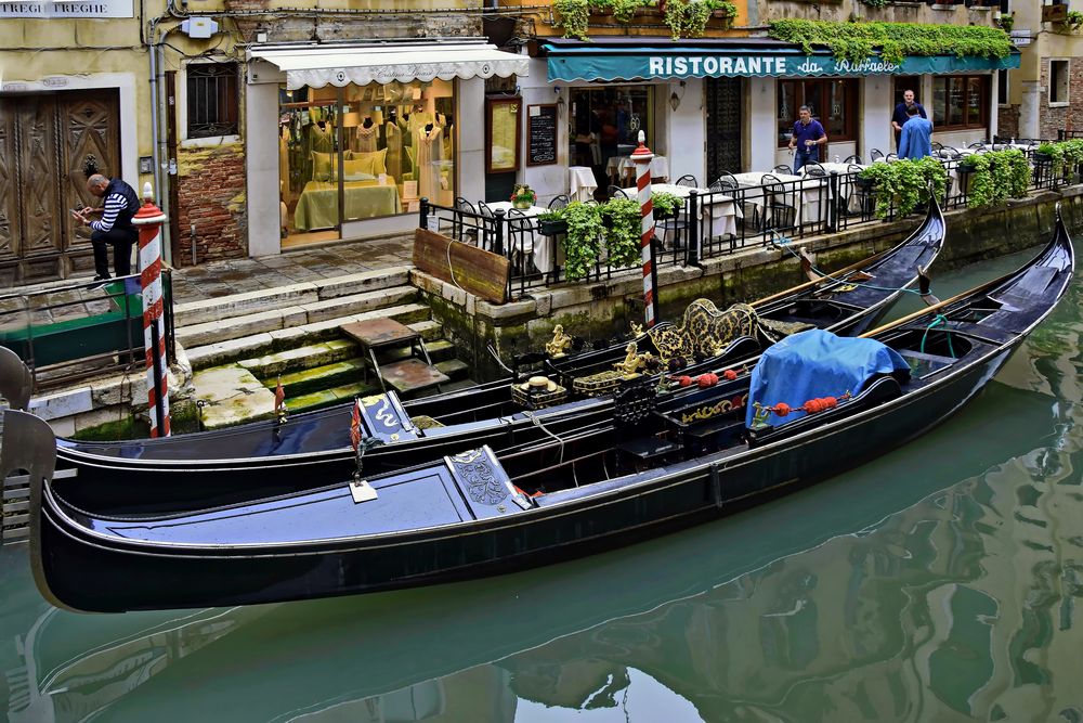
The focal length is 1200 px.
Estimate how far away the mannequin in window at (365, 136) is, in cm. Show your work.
Edge pixels: (368, 116), (365, 153)
Physical span ~ 37.8 cm
Apparent span = sqrt((368 - 365)**2 + (153 - 116)**2) = 37 px
Distance = focal length * physical span / apparent span = 1200 * 37.8 / 37 = 1225.9 cm
